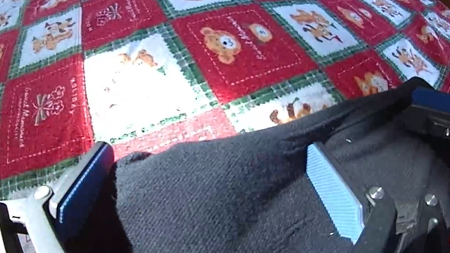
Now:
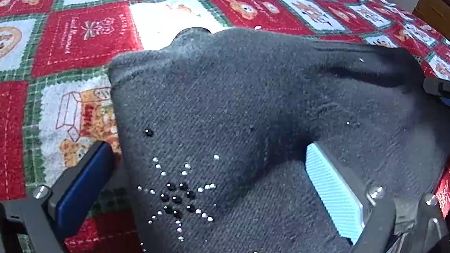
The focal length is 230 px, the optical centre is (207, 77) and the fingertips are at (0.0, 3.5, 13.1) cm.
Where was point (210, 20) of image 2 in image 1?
[176, 74]
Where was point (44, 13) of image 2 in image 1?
[1, 84]
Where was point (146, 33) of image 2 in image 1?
[97, 107]
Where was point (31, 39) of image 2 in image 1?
out of view
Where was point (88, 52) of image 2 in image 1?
[40, 146]
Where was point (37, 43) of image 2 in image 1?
out of view
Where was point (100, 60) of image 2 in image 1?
[51, 158]
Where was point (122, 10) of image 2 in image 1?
[75, 71]
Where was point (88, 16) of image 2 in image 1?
[40, 85]
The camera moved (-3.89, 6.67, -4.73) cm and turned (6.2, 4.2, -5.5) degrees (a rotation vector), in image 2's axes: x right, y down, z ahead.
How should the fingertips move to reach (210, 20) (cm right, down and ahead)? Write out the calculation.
In image 1: (176, 74)
Lens distortion: small
Corrected for the turn = (176, 74) rotated by (-6.2, -4.2, 5.5) degrees = (158, 95)
Parallax in y = 95 − 20 = 75 px
Pixels from centre = 95 − 77 = 18 px
Depth = (focal length × move down − pixels from centre × move ahead) / parallax = (230 × 6.67 − 18 × (-4.73)) / 75 = (1534.1 − (-85.14)) / 75 = 1619.24 / 75 = 21.6 cm
Right of the camera ≈ 0.3 cm
Down from the camera ≈ -5.6 cm
Offset = (right, down, depth) − fingertips = (0.3, -5.6, 21.6) − (0.0, 3.5, 13.1) = (0.3, -9.1, 8.5) cm
If I closed now, would that point be between the fingertips? no
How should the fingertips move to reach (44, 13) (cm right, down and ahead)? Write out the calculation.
In image 1: (1, 84)
Lens distortion: too large to triangulate
Depth ≈ 18.1 cm
Right of the camera ≈ -16.3 cm
Down from the camera ≈ -6.4 cm
Offset = (right, down, depth) − fingertips = (-16.3, -6.4, 18.1) − (0.0, 3.5, 13.1) = (-16.3, -9.9, 5.0) cm
If I closed now, would that point be between the fingertips? no
